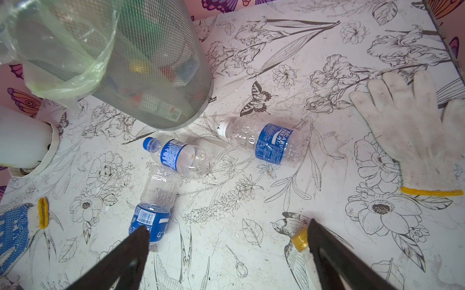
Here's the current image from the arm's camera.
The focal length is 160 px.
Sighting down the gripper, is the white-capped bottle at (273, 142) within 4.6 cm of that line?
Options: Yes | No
No
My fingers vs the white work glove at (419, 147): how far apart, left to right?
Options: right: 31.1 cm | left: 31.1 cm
right: 31.1 cm
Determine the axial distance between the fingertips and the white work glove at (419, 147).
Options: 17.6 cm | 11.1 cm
17.6 cm
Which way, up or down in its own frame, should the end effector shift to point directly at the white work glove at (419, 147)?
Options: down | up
down
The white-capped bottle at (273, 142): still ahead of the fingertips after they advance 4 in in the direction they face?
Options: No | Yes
Yes
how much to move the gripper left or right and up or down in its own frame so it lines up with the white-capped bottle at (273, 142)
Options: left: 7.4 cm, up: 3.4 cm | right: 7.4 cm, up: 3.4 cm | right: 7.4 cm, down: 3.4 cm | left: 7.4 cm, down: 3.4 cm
right: 7.4 cm, down: 3.4 cm
